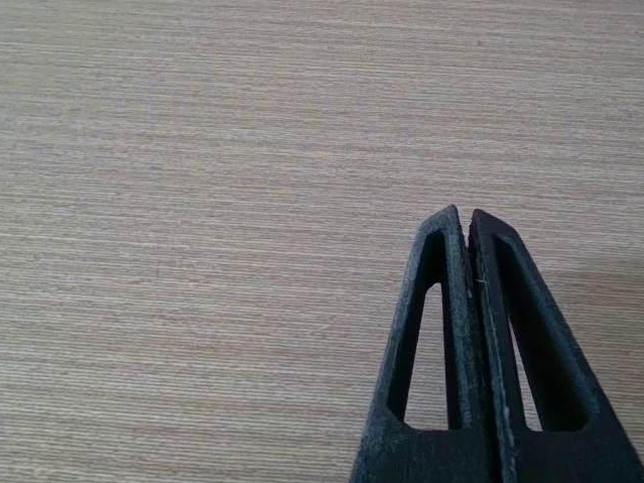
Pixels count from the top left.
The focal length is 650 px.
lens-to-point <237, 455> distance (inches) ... 5
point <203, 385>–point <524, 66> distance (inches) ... 5
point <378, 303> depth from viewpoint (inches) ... 6
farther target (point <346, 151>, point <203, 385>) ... point <346, 151>
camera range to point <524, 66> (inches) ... 8
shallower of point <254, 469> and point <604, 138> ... point <254, 469>
